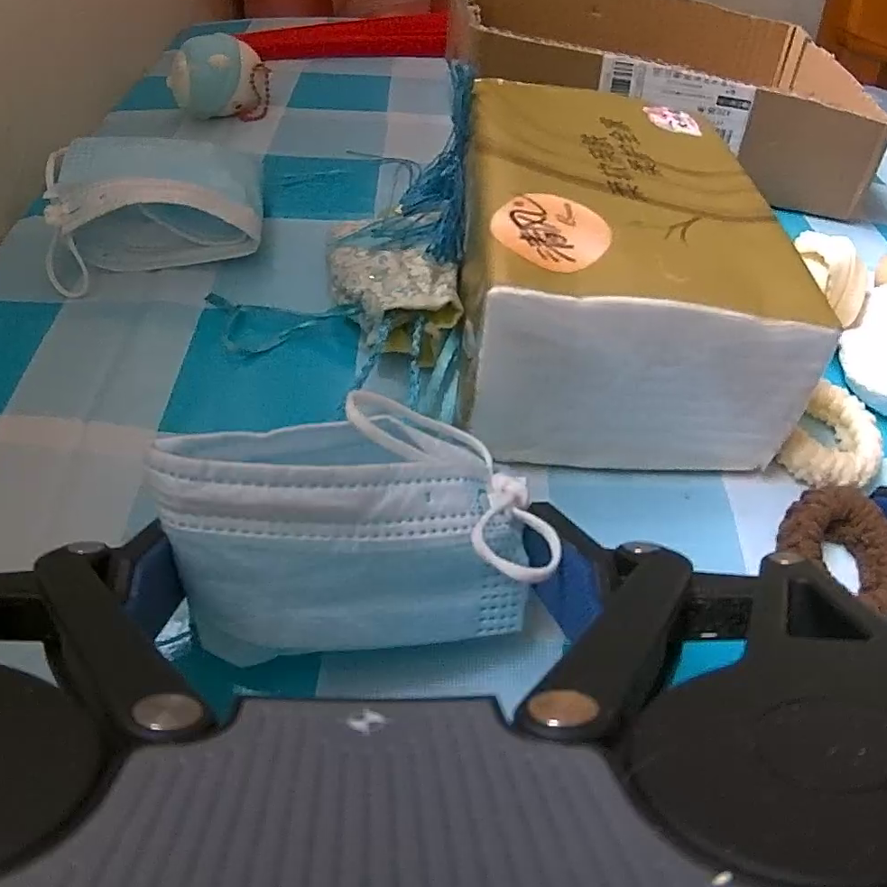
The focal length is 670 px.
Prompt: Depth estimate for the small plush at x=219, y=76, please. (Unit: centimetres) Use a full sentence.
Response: Measured from the camera, the small plush at x=219, y=76 is 31.4 centimetres away.

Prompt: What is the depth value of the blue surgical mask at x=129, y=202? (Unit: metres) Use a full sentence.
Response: The z-distance from the camera to the blue surgical mask at x=129, y=202 is 0.220 metres.

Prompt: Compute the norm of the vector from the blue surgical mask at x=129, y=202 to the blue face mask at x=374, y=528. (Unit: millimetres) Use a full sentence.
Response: The straight-line distance between the blue surgical mask at x=129, y=202 and the blue face mask at x=374, y=528 is 154 millimetres.

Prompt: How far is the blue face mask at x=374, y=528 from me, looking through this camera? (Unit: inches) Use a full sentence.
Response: Measured from the camera, the blue face mask at x=374, y=528 is 4.9 inches away.

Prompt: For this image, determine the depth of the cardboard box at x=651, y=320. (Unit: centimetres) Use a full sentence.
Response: The range from the camera to the cardboard box at x=651, y=320 is 14.3 centimetres.

